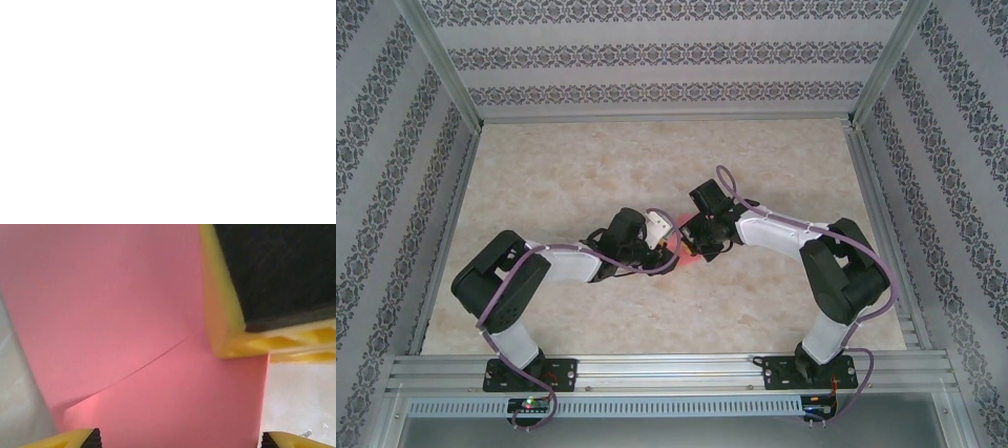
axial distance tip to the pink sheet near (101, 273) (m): 0.070
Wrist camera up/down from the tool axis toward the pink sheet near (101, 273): up
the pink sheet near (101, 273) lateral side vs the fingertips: left
